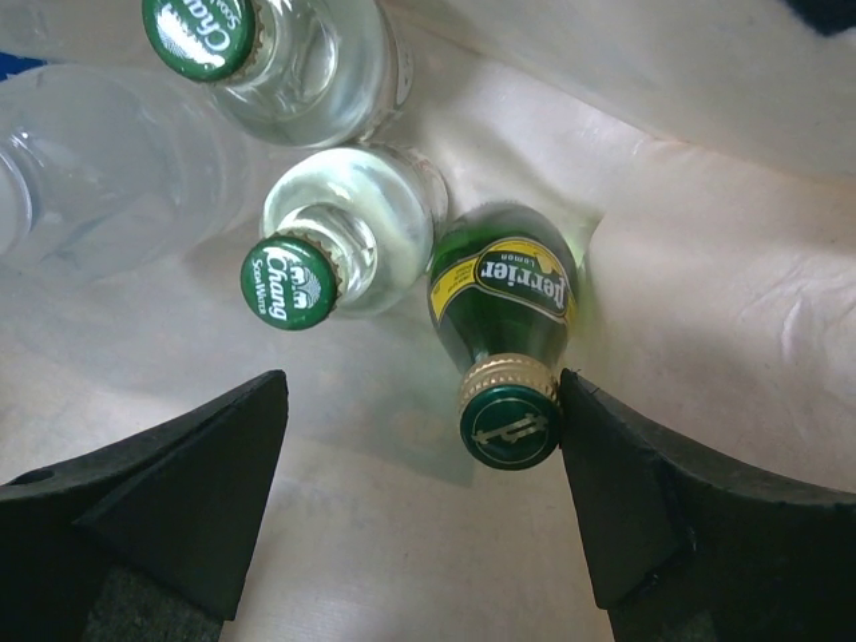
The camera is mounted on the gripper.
Operator: Suppose the beverage bottle seen at (352, 217) stays put and the green Perrier bottle seen at (503, 268) gets nudged away from it. Seen from the camera, does the green Perrier bottle seen at (503, 268) slide right or left?
A) right
B) left
Robot: A
Operator: To swap the places of the green Perrier bottle seen at (503, 268) and the beverage bottle seen at (352, 217), which way in the image must the green Perrier bottle seen at (503, 268) move, right or left?
A) right
B) left
Robot: B
